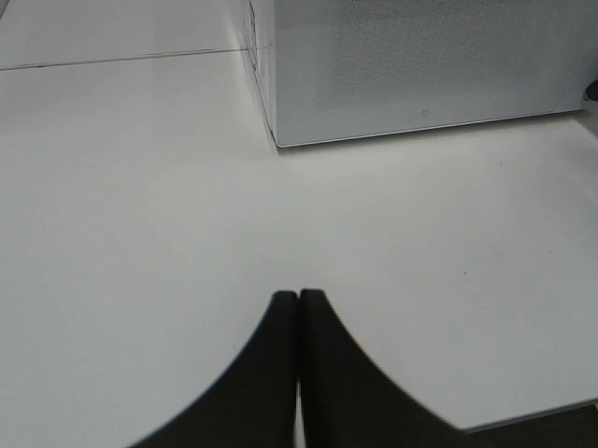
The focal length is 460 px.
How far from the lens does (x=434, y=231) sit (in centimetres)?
45.4

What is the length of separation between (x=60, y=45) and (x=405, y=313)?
2.005 ft

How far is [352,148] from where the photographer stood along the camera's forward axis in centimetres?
53.4

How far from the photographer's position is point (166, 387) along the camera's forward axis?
0.350 meters

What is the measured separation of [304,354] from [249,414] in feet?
0.103

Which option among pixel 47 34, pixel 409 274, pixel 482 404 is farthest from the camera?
pixel 47 34

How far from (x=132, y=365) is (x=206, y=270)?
0.100m

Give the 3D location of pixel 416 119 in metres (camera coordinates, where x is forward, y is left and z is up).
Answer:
(0.526, -0.135, 0.095)

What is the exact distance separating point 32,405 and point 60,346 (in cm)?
4.6

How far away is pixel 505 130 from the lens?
0.560 m

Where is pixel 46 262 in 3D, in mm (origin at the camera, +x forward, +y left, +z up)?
(424, 229, -54)

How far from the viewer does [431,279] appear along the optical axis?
1.369ft

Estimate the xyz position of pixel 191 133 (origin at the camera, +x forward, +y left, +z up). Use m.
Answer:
(0.549, 0.126, 0.083)

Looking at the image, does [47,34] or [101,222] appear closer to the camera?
[101,222]

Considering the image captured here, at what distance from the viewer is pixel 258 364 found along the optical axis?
0.268ft

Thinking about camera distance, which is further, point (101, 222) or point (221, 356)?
point (101, 222)

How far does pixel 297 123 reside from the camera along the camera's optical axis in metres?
0.492

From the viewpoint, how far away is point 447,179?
50.3 centimetres

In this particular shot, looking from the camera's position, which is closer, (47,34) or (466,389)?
(466,389)

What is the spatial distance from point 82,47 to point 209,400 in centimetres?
72.1

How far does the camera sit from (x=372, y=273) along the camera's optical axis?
0.421 meters

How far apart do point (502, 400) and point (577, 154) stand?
32.2cm

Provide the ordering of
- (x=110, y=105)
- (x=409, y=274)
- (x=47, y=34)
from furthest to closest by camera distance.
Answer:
(x=47, y=34) > (x=110, y=105) > (x=409, y=274)
